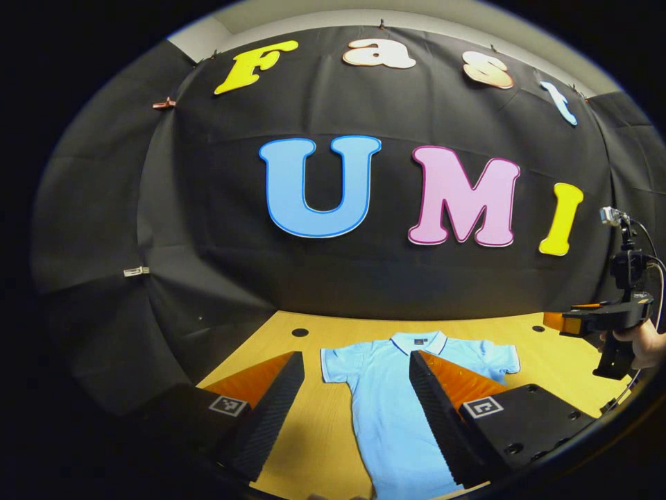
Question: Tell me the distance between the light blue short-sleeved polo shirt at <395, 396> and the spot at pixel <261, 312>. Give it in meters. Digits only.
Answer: 0.563

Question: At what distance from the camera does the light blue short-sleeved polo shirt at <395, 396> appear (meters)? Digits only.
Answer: 0.344

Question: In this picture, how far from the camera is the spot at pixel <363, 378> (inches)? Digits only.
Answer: 16.3

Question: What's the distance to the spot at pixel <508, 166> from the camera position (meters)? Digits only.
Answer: 0.454

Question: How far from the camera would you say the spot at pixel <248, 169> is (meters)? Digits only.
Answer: 0.583

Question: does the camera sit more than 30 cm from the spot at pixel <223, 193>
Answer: Yes.

